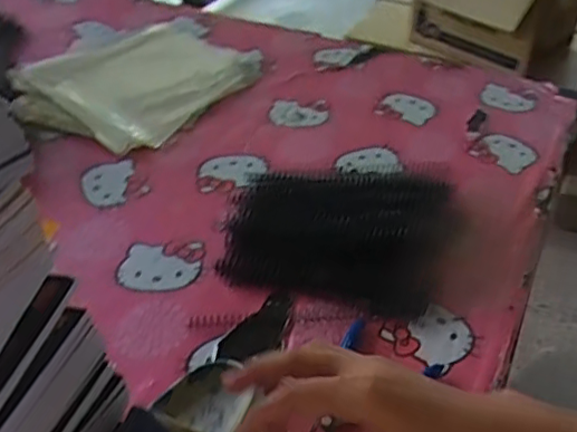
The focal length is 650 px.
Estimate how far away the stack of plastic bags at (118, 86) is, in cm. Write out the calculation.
Endpoints: (11, 112), (260, 57)
True span ≈ 33.6 cm
Apparent span = √((260 − 11)² + (112 − 57)²) = 255 px
Distance from the camera = focal length × true span / apparent span = 650 × 33.6 / 255 = 85.6 cm
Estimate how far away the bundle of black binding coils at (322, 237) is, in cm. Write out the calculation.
Endpoints: (233, 208), (443, 252)
True span ≈ 21.8 cm
Apparent span = √((443 − 233)² + (252 − 208)²) = 215 px
Distance from the camera = focal length × true span / apparent span = 650 × 21.8 / 215 = 65.9 cm
